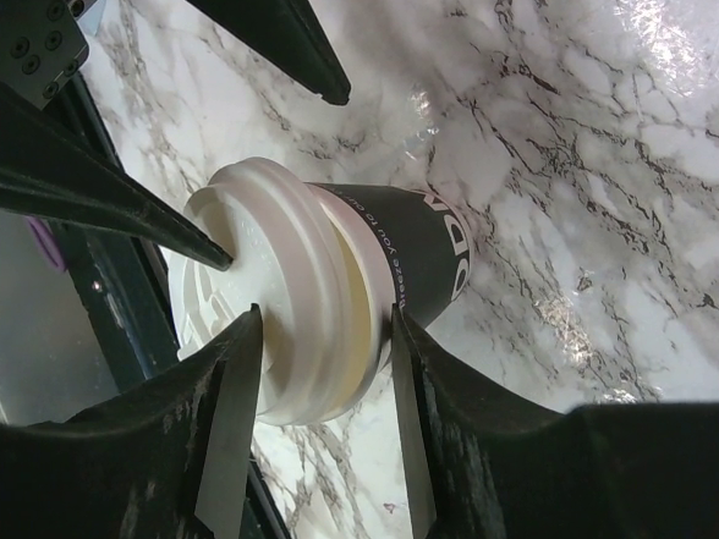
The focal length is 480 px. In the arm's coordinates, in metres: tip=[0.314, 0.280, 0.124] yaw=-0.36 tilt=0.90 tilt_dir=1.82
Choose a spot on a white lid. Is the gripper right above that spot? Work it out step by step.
White lid: pixel (258, 210)
Going straight down, the gripper lands at: (327, 322)
Gap right in the picture ≈ -0.013 m
Gap up in the picture ≈ 0.035 m
Picture right, in the arm's axes = (cos(yaw), sin(yaw)) = (cos(-0.36), sin(-0.36)) = (0.936, -0.352)
Picture up, in the arm's axes = (-sin(yaw), cos(yaw)) = (0.352, 0.936)
Move = gap right · picture right + gap up · picture up = -0.013 · (0.936, -0.352) + 0.035 · (0.352, 0.936) = (0.000, 0.037) m
Target = tip + move = (0.314, 0.280) + (0.000, 0.037) = (0.314, 0.317) m
Length of the move = √(0.000² + 0.037²) = 0.037 m
Lined up (within 0.02 m)? 0.037 ≥ 0.02, so no
